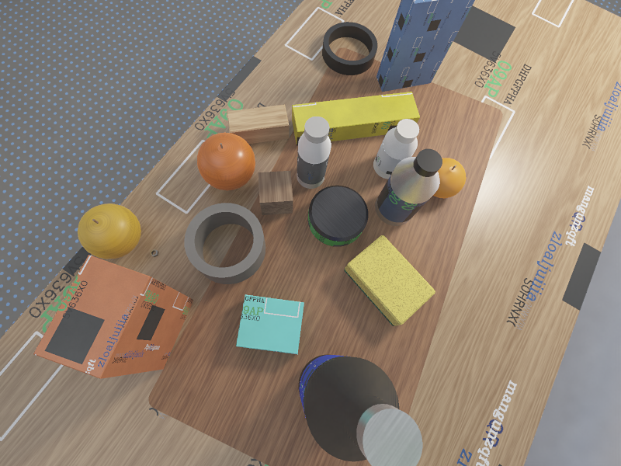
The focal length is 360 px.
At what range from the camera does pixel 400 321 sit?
1.503 ft

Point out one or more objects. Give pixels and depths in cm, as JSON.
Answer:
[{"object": "bottle", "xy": [313, 153], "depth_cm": 45.6}, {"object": "can", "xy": [337, 215], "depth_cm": 49.9}]

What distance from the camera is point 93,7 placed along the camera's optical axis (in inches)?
61.30

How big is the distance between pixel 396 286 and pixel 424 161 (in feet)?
0.547

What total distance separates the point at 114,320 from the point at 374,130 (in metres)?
0.444

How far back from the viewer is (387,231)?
1.752ft

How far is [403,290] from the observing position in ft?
1.546

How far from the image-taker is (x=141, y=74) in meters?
1.464

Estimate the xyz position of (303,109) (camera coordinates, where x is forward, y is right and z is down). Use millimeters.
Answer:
(546, -10, -189)

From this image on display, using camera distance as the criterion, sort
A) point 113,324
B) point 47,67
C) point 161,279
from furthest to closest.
point 47,67 → point 161,279 → point 113,324

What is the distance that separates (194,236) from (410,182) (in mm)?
281

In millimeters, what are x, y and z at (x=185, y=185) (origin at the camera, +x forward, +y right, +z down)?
(537, -189, -72)

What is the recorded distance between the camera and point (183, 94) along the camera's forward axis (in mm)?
1446

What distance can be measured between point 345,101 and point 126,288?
0.409m

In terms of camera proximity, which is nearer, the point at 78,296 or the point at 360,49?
the point at 78,296

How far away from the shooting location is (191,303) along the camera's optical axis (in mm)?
479

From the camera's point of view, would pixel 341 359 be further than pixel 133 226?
No

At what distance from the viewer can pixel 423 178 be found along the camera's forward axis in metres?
0.422
